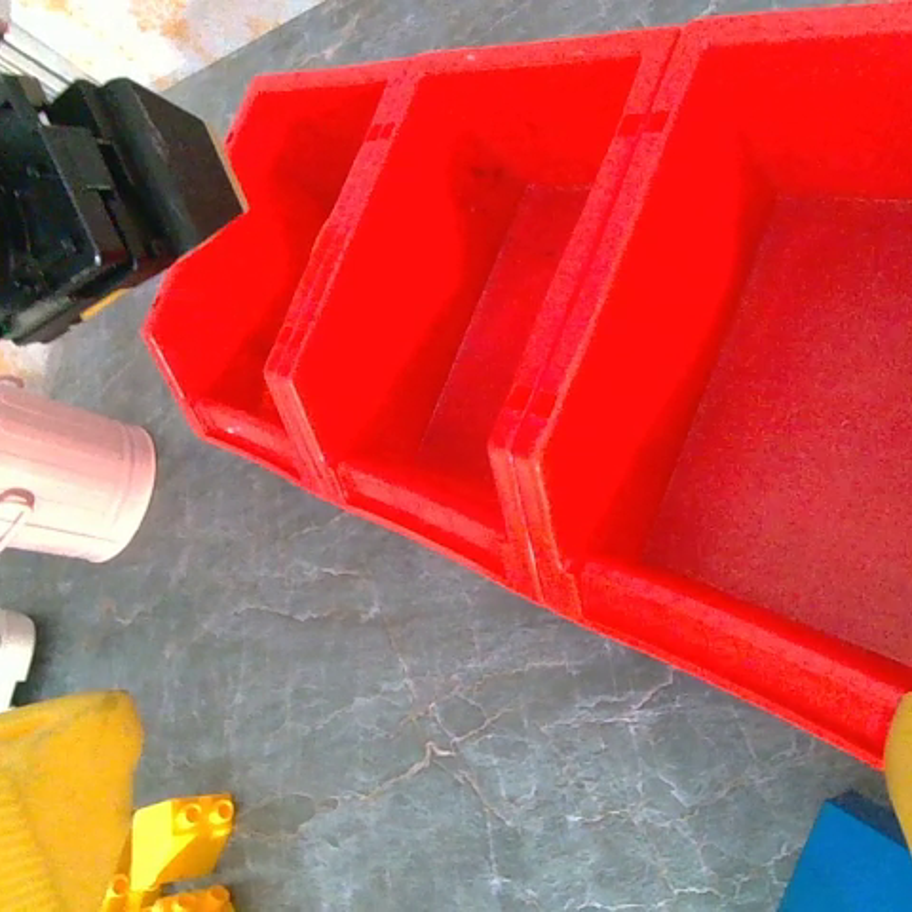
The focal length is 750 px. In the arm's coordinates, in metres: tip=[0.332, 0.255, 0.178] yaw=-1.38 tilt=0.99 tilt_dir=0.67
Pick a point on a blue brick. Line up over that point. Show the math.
Blue brick: pixel (857, 865)
Spot straight below the gripper: (802, 736)
Offset right in the picture ≈ 0.009 m
Offset up in the picture ≈ -0.029 m
Picture right, in the arm's axes = (cos(yaw), sin(yaw)) = (cos(-1.38), sin(-1.38)) = (0.190, -0.982)
Picture up, in the arm's axes = (-sin(yaw), cos(yaw)) = (0.982, 0.190)
Move = offset right * picture right + offset up * picture up = 0.009 * (0.190, -0.982) + (-0.029) * (0.982, 0.190) = (-0.027, -0.014) m
New position = tip + move = (0.332, 0.255) + (-0.027, -0.014) = (0.305, 0.241) m
Distance to move = sqrt((-0.027)^2 + (-0.014)^2) = 0.030 m
Lined up to begin with (within 0.02 m)? 0.030 >= 0.02, so no
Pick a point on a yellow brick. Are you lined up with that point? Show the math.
Yellow brick: pixel (173, 836)
Spot straight below the gripper: (802, 736)
Offset right in the picture ≈ -0.269 m
Offset up in the picture ≈ -0.039 m
Picture right, in the arm's axes = (cos(yaw), sin(yaw)) = (cos(-1.38), sin(-1.38)) = (0.190, -0.982)
Picture up, in the arm's axes = (-sin(yaw), cos(yaw)) = (0.982, 0.190)
Move = offset right * picture right + offset up * picture up = -0.269 * (0.190, -0.982) + (-0.039) * (0.982, 0.190) = (-0.089, 0.257) m
New position = tip + move = (0.332, 0.255) + (-0.089, 0.257) = (0.243, 0.512) m
Distance to move = sqrt((-0.089)^2 + 0.257^2) = 0.272 m
Lined up (within 0.02 m)? 0.272 >= 0.02, so no
